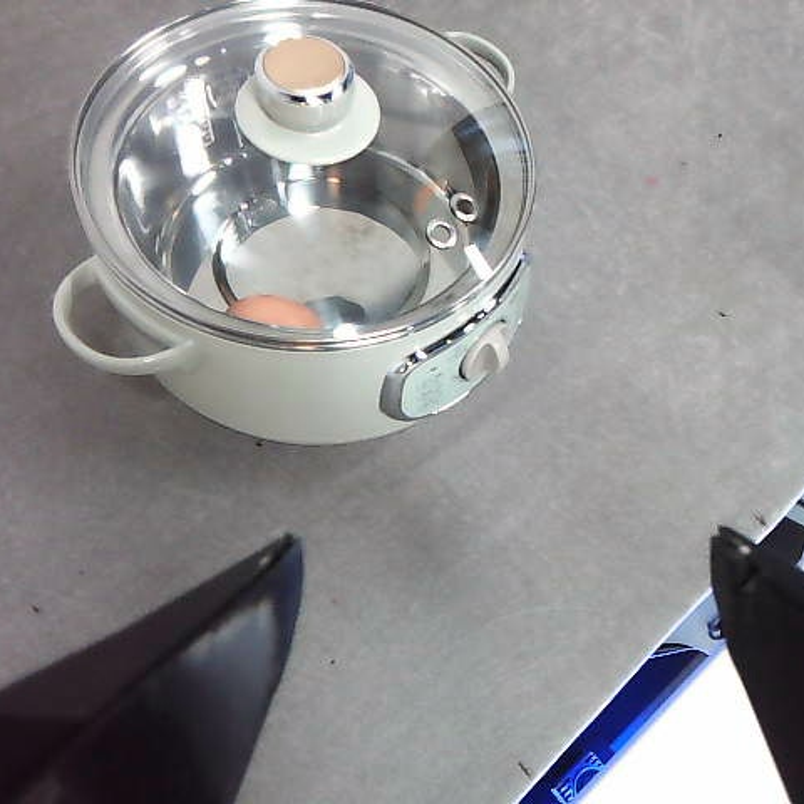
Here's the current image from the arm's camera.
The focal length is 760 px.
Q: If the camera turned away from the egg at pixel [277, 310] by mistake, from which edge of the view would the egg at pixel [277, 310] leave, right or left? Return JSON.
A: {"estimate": "left"}
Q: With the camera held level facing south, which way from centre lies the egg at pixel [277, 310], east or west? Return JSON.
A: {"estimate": "east"}
